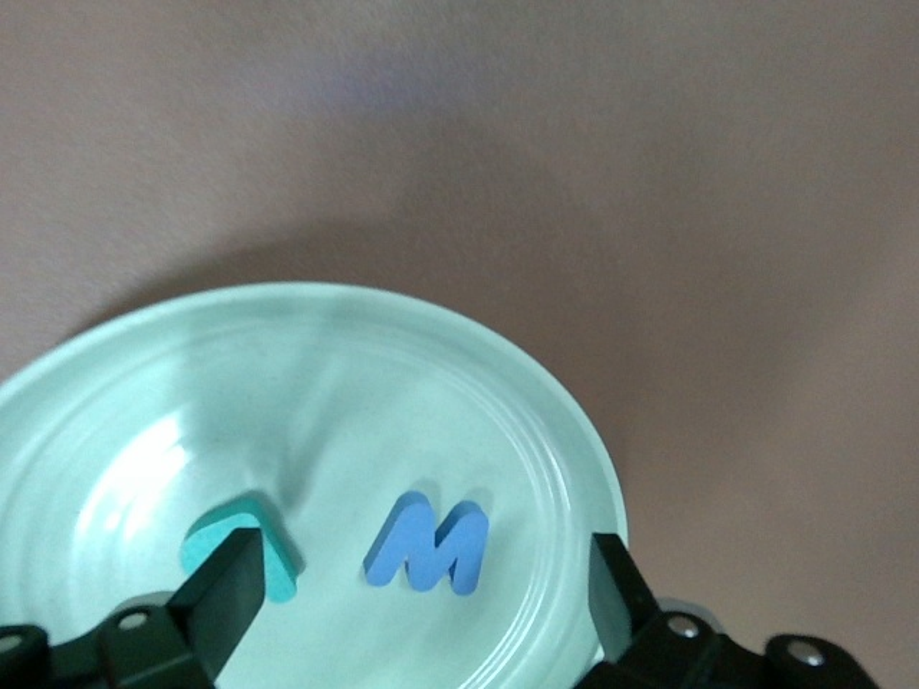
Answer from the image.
**After a top-bottom mirror of this image, would the part of the light blue plate at (320,401) sit in the left or right half?**
left

**Which side of the image is free of the light blue plate at (320,401), right or left?**
right

